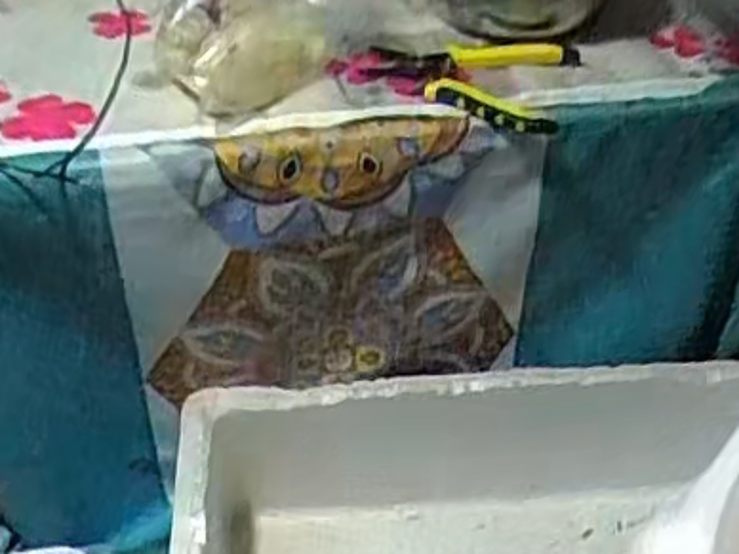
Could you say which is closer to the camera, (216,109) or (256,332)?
(216,109)

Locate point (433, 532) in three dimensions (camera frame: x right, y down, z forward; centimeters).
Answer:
(5.7, 23.1, 98.4)

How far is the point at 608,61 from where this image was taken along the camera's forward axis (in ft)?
2.95

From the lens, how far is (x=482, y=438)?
0.97m

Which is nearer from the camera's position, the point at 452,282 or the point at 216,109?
the point at 216,109

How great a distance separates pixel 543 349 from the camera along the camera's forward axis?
40.31 inches

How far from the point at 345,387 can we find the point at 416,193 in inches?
7.50

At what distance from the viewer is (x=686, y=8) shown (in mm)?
1037

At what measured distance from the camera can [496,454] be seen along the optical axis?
981 mm

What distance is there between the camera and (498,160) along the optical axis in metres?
0.83

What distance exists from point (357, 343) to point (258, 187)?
0.638 ft

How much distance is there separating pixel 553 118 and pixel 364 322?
9.19 inches

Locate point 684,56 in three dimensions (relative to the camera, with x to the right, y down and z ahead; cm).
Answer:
(25.6, -17.9, 90.0)

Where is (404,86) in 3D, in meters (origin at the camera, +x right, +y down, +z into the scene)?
(0.027, -0.143, 0.845)

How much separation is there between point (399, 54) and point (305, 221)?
0.518ft

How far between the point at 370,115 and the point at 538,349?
32.0cm

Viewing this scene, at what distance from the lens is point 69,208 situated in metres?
0.76

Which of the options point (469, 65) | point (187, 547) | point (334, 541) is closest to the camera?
point (187, 547)

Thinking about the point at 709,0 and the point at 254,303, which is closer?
the point at 254,303

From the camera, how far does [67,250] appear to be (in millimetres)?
786

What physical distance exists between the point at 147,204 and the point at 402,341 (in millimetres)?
271

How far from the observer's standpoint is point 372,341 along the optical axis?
0.94 m

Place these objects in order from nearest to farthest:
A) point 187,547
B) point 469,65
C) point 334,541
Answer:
point 187,547
point 469,65
point 334,541
